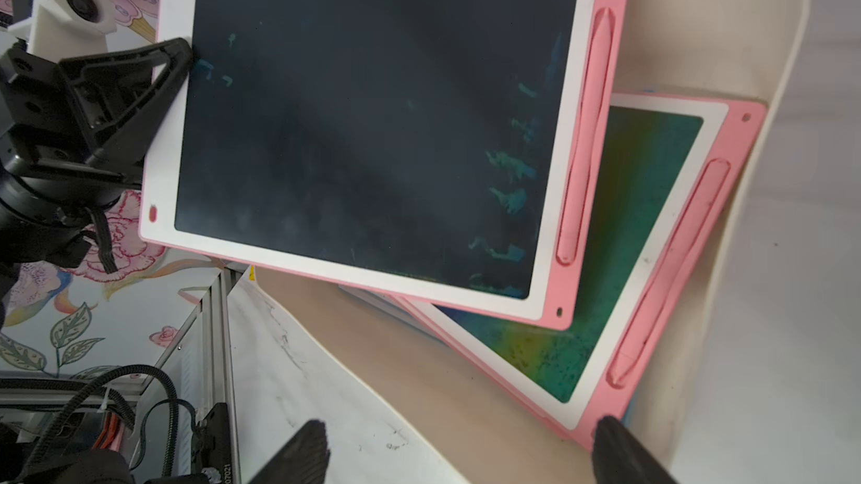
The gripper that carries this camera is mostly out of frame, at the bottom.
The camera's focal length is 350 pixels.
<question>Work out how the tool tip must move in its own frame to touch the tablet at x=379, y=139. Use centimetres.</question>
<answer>4.4 centimetres left, then 5.2 centimetres up, then 13.3 centimetres forward.</answer>
